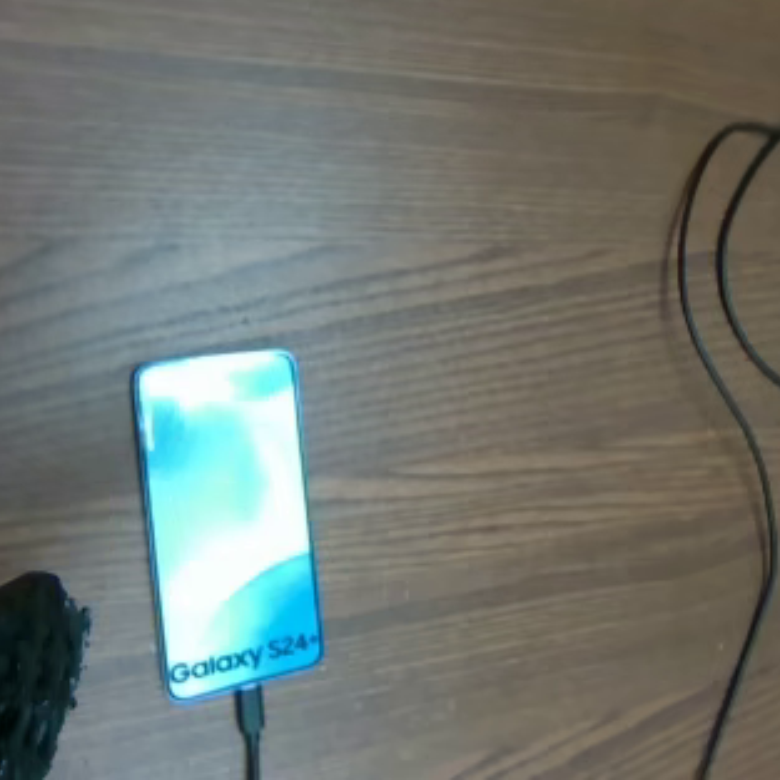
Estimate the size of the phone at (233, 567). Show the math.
Real span ≈ 15.8 cm
Opposite edges: (212, 355), (245, 684)
Span in pixels = √((245 - 212)² + (684 - 355)²) = 331 px
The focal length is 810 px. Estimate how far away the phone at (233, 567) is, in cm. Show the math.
Depth = focal length · real span / span in pixels = 810 · 15.8 / 331 = 38.7 cm
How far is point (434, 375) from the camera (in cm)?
44.6
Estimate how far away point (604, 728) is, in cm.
48.7
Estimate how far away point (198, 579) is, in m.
0.378
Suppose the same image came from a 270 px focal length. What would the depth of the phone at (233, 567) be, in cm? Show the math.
Depth = focal length · real span / span in pixels = 270 · 15.8 / 331 = 12.9 cm
